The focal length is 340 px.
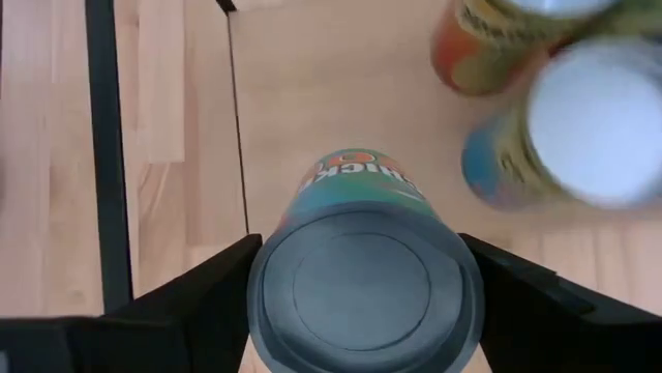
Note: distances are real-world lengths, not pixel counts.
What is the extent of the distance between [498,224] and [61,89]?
1.388 feet

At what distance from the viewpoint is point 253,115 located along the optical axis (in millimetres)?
255

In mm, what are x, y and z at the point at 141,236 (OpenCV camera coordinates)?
(-171, 44, 304)

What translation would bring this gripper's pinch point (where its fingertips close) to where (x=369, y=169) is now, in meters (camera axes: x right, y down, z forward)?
(0.003, -0.025, 0.002)

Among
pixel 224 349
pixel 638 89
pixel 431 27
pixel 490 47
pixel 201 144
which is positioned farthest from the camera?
pixel 201 144

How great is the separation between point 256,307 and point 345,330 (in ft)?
0.08

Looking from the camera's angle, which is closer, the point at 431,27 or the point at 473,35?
the point at 473,35

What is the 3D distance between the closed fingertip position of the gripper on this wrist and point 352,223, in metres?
0.03

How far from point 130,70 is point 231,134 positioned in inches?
4.80

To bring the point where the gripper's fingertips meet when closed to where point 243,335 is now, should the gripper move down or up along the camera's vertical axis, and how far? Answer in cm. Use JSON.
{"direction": "down", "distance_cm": 2.0}

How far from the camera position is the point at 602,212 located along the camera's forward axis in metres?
0.26

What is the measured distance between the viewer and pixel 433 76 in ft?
0.80

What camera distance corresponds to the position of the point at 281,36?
258 mm

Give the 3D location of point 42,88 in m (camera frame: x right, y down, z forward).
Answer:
(-0.284, -0.099, 0.329)

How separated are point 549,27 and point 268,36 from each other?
188mm

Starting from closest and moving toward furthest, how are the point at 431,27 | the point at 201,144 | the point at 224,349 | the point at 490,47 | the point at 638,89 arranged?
the point at 224,349 < the point at 638,89 < the point at 490,47 < the point at 431,27 < the point at 201,144

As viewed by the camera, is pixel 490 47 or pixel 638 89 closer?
pixel 638 89

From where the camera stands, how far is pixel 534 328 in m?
0.07

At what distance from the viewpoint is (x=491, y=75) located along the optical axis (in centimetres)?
21.0

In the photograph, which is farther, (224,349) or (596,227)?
(596,227)

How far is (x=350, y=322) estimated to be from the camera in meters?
0.09

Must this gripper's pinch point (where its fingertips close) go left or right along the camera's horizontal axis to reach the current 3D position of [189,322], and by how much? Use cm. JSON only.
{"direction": "left", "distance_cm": 3.6}

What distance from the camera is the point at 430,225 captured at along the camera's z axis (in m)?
0.08

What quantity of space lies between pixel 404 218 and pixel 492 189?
149 millimetres

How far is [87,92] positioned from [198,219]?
17.0 centimetres

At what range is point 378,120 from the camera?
0.24 m

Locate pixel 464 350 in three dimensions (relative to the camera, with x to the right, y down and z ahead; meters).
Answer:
(0.035, 0.042, 0.086)
